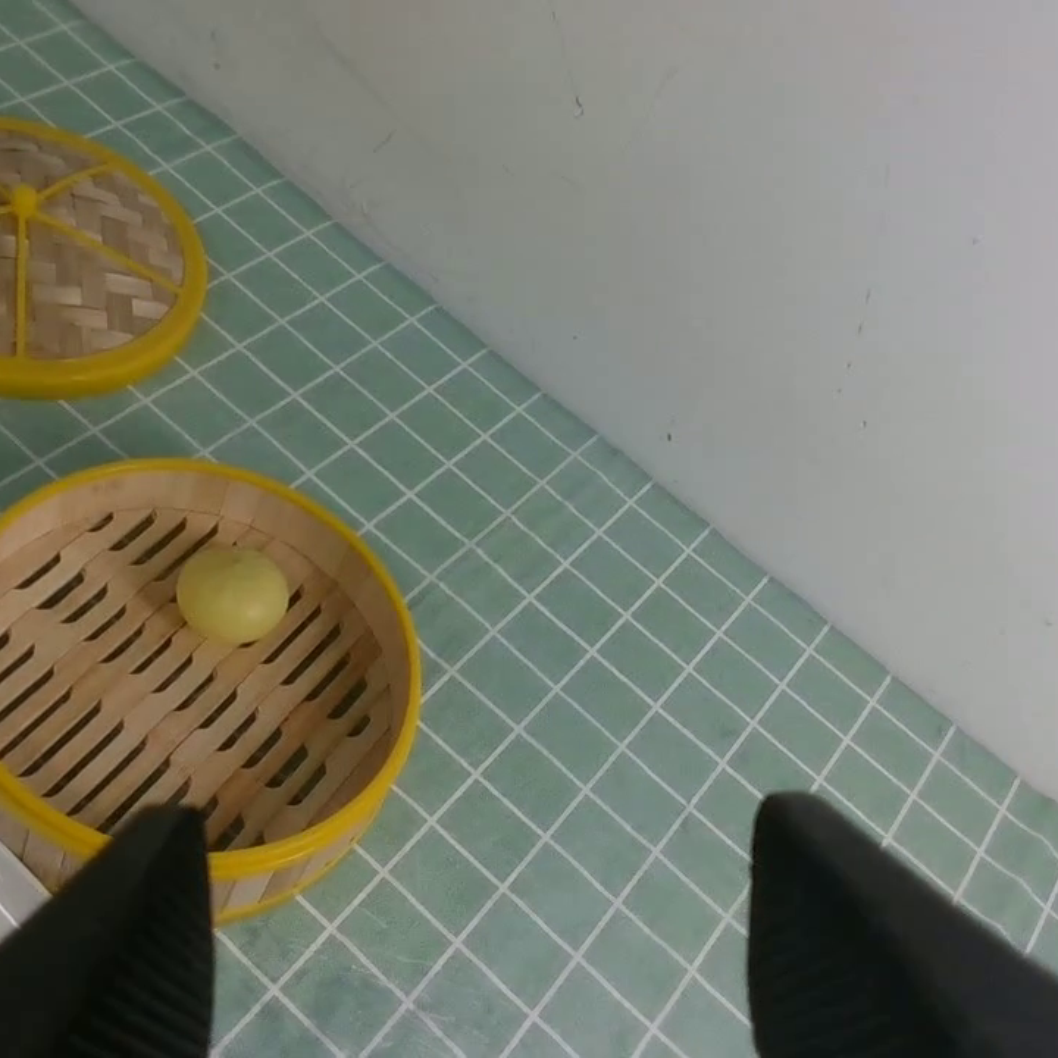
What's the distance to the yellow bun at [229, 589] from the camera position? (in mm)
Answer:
648
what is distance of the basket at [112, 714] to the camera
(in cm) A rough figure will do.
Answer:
63
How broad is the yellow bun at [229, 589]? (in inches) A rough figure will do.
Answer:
2
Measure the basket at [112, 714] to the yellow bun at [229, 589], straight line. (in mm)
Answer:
81
